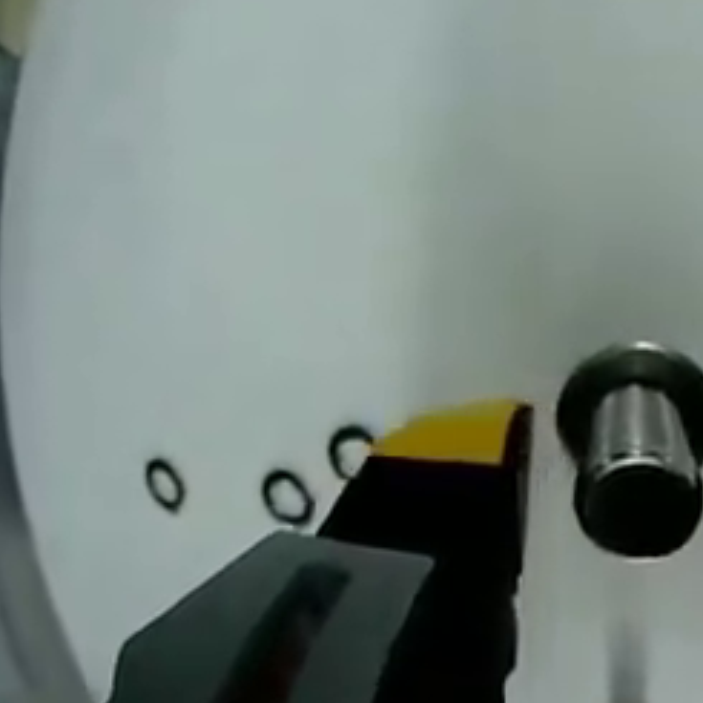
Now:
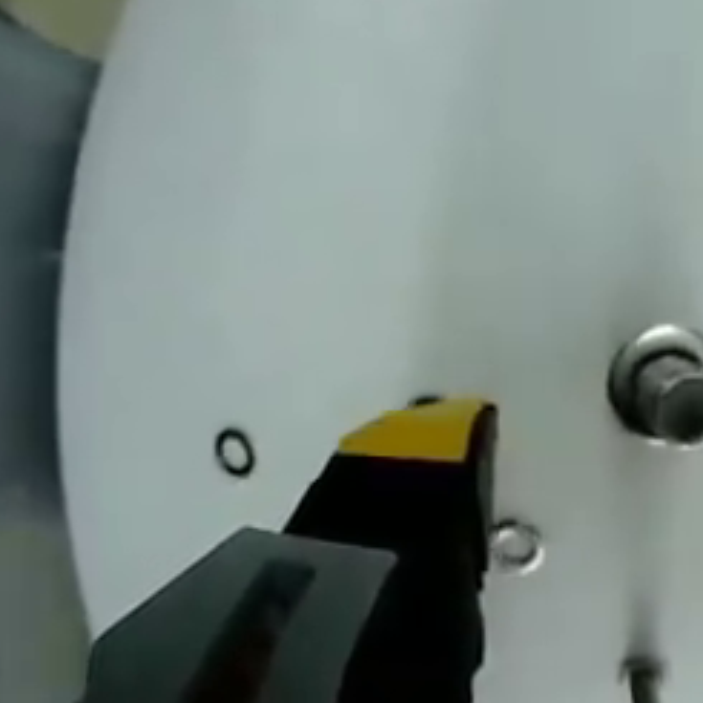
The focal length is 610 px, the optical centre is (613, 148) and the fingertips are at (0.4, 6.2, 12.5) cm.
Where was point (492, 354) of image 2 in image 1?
[470, 362]
